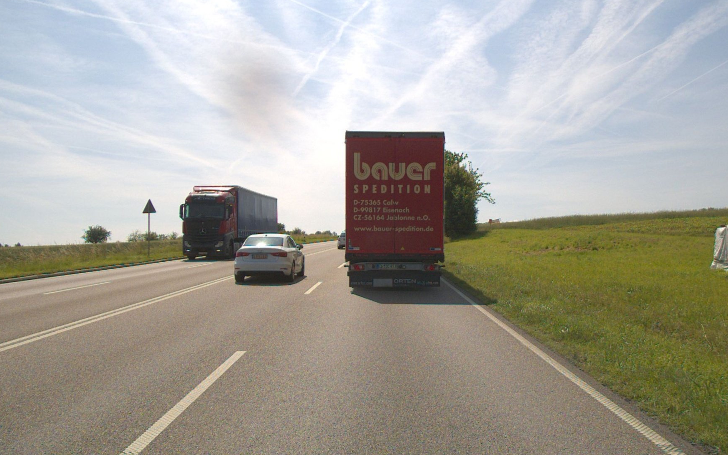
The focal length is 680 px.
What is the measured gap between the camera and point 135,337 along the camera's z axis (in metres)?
9.75

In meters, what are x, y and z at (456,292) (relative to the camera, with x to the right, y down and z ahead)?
(2.29, 1.55, 16.70)

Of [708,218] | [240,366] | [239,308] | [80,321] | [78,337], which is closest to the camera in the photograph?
[240,366]

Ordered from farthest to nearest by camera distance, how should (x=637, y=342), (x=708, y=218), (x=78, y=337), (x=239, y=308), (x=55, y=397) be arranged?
(x=708, y=218) > (x=239, y=308) > (x=78, y=337) > (x=637, y=342) > (x=55, y=397)

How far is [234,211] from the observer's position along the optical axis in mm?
38938

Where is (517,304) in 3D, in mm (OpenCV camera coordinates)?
(2900, 1392, 12711)

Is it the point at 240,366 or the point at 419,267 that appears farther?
the point at 419,267

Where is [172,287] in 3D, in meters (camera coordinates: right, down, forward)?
(-5.27, 1.56, 18.72)

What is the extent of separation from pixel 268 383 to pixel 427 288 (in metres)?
11.3

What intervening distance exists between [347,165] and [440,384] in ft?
35.1

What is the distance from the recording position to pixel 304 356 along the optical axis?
327 inches

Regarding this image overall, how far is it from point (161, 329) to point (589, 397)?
688 centimetres

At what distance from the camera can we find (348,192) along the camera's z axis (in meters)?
17.0

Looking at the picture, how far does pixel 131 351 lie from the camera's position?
862 centimetres

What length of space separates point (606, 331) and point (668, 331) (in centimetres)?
166

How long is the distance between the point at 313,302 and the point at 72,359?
6.85 meters

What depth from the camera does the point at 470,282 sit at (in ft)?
65.8

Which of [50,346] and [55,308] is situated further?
[55,308]

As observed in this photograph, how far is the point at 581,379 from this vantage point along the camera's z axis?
6989mm

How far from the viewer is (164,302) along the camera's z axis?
14.3 metres

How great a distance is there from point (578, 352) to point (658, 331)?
2.69 meters

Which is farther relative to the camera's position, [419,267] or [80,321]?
[419,267]

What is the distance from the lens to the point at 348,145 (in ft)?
55.7
